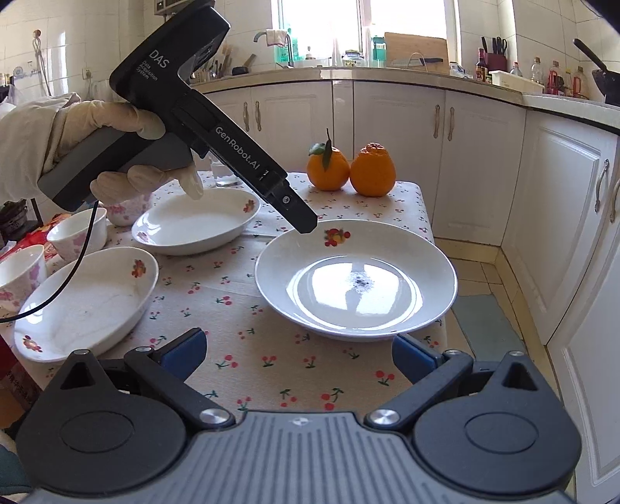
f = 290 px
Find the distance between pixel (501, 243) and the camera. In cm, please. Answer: 114.5 centimeters
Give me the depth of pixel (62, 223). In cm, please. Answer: 34.9 centimeters
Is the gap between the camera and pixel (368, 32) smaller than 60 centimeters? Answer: no
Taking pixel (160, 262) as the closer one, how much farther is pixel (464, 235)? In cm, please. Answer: 86.9 centimeters
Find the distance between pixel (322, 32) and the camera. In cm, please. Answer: 130.3 centimeters
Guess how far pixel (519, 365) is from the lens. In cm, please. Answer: 7.0 centimeters
